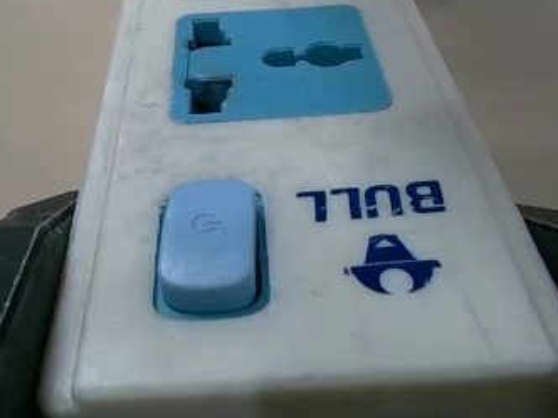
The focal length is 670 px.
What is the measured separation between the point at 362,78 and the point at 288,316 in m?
0.04

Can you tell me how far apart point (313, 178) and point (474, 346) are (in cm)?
2.6

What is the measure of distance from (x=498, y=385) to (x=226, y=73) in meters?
0.06

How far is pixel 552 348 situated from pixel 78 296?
47 millimetres

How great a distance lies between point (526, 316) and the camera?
0.219ft

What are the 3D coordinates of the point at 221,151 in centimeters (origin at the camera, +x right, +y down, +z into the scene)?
(-0.7, -0.7, 8.3)

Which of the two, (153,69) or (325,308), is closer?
(325,308)

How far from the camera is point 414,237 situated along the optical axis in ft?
0.24

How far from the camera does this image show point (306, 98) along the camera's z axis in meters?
0.09

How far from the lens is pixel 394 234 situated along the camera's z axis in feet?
0.24

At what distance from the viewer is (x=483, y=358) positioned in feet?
0.21

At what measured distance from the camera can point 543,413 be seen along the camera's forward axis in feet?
0.22

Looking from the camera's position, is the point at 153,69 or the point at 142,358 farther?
the point at 153,69

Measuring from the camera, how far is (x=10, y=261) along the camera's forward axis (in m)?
0.07

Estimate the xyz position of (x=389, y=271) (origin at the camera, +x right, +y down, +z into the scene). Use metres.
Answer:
(0.011, 0.006, 0.070)

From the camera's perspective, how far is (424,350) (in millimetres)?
65

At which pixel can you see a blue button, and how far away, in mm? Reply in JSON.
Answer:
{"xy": [207, 245], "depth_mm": 68}
